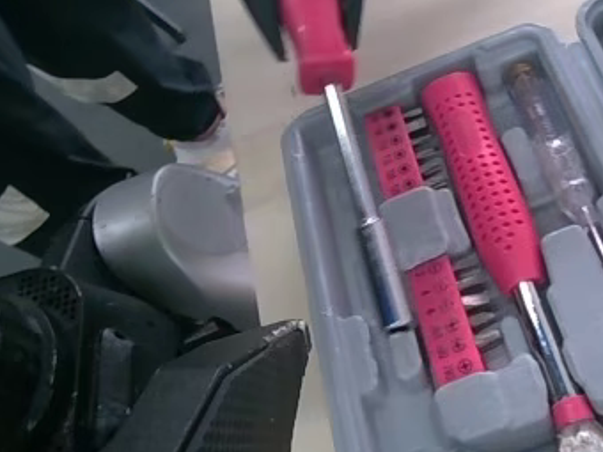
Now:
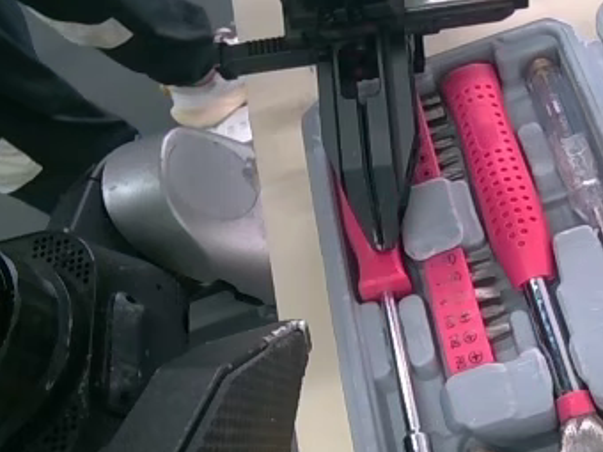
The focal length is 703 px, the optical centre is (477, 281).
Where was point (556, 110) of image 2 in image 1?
[538, 113]
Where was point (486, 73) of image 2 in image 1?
[467, 81]
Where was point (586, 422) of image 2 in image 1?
[584, 429]
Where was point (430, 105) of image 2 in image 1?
[410, 117]
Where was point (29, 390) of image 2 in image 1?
[8, 429]
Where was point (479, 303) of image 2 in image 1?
[467, 311]
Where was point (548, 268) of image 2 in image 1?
[538, 271]
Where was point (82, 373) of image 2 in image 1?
[66, 410]
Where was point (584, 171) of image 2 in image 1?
[570, 171]
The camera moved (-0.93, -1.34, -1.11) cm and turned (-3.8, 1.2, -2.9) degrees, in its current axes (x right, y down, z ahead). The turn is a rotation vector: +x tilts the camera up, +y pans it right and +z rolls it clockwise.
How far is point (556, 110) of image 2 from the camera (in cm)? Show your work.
In image 1: (538, 113)
Lens distortion: small
Without the rotation = (538, 113) rotated by (3.8, -1.2, 2.9) degrees = (534, 66)
Shift in y = 66 - 110 = -44 px
Pixels from centre = 66 - 281 = -215 px
Depth = (focal length · move down - pixels from centre · move ahead) / shift = (703 · (-1.34) - (-215) · (-1.11)) / (-44) = (-942.02 - 238.65) / (-44) = -1180.67 / (-44) = 26.8 cm
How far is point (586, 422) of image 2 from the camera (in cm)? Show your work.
In image 1: (584, 429)
Lens distortion: small
Without the rotation = (584, 429) rotated by (3.8, -1.2, 2.9) degrees = (561, 385)
Shift in y = 385 - 422 = -37 px
Pixels from centre = 385 - 281 = 104 px
Depth = (focal length · move down - pixels from centre · move ahead) / shift = (703 · (-1.34) - 104 · (-1.11)) / (-37) = (-942.02 - (-115.44)) / (-37) = -826.58 / (-37) = 22.3 cm
